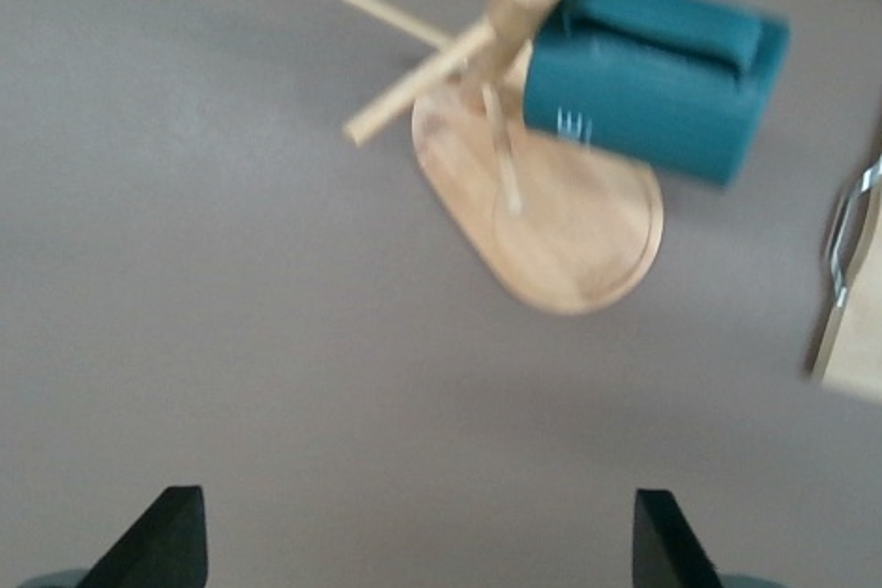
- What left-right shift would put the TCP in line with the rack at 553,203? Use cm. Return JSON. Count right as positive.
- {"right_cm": 7.5}
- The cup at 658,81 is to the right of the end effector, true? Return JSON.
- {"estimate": true}
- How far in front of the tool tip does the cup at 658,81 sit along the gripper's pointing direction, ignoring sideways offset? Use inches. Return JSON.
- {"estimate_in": 5.2}
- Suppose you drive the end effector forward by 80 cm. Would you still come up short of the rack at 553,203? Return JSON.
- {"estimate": false}
